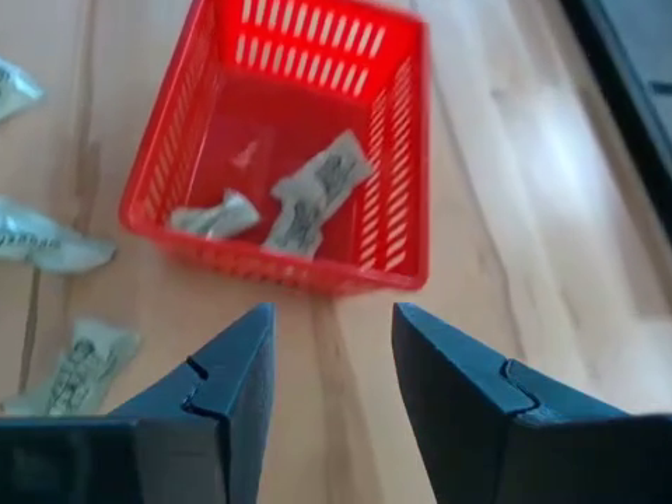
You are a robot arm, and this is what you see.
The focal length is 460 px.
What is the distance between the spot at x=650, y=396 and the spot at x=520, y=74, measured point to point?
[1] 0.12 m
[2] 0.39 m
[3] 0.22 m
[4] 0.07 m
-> 3
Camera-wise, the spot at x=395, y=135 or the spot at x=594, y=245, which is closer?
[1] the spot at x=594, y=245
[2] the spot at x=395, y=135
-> 2
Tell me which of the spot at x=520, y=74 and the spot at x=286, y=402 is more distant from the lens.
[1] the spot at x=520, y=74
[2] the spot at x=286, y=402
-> 1
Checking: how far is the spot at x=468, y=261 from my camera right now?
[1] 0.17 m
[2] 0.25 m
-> 2
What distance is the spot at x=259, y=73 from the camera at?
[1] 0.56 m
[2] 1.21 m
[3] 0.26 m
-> 3
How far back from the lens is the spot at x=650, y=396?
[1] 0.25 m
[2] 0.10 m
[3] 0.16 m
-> 1
